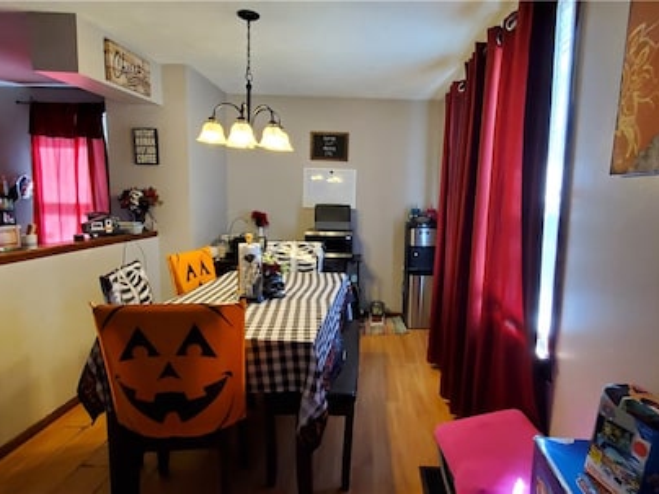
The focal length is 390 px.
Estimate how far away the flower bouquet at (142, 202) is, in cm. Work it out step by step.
Edges: (118, 202), (161, 202)
Physical size: about 35.5 cm
Apparent size = 161 - 118 = 43 px
Distance = focal length * physical size / apparent size = 390 * 35.5 / 43 = 322.0 cm
